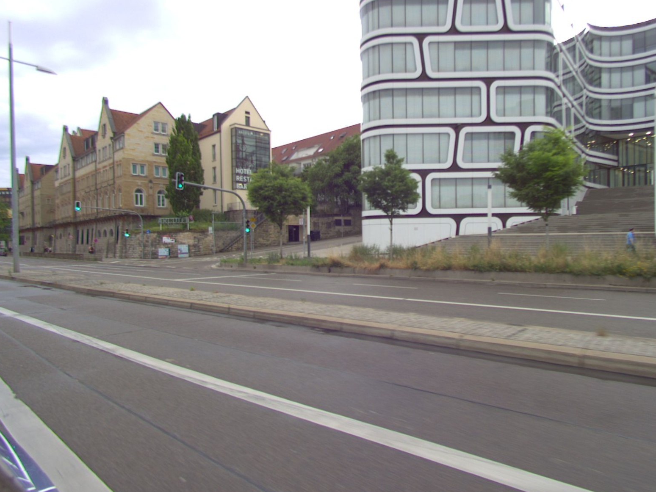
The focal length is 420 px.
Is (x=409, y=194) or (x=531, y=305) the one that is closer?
(x=531, y=305)

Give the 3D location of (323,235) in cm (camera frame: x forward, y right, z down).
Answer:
(6158, -56, -147)

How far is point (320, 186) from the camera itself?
60944 millimetres

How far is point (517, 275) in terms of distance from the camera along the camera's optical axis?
1683 cm

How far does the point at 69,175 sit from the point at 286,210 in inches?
2470

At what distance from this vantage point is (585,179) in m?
17.6

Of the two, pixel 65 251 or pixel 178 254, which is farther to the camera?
pixel 65 251

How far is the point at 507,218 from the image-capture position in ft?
109

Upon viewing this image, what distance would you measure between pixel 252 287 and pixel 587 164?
14.4 metres

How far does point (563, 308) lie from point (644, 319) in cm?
179

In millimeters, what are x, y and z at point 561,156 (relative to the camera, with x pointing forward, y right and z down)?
(16650, 9480, -3538)

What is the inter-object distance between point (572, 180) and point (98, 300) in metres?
17.7

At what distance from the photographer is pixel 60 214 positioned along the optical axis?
256 feet

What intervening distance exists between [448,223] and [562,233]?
8187mm

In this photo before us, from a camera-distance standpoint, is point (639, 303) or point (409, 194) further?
point (409, 194)

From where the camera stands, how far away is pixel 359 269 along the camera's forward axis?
22.2 metres

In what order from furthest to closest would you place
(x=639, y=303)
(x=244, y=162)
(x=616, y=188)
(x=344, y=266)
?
1. (x=244, y=162)
2. (x=616, y=188)
3. (x=344, y=266)
4. (x=639, y=303)

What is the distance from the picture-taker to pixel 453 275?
736 inches

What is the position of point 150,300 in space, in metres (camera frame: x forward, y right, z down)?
(11.92, -4.88, 1.47)

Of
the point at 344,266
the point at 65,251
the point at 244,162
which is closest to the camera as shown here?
the point at 344,266

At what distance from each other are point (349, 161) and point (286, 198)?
127 feet

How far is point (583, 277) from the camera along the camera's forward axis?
50.1 feet

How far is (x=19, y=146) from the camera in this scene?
86.9 ft
